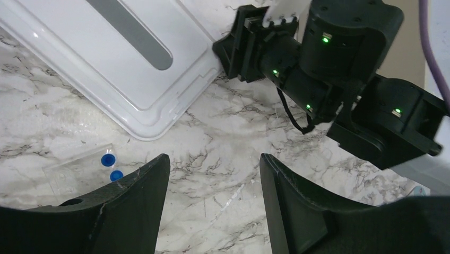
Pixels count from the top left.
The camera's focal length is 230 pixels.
Question: What's the spacing between the jaw tips and the grey round-ended strip? Tell me briefly.
Answer: Estimated at 25.9 centimetres.

Question: How big is the sideways gap from the hand to the blue-capped tubes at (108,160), and which way? Tell me briefly.
Answer: 11.5 centimetres to the left, more or less.

Question: Along the gripper's pointing direction, would the blue-capped tubes lie beyond a 2 centimetres advance? (Y/N)
Answer: Y

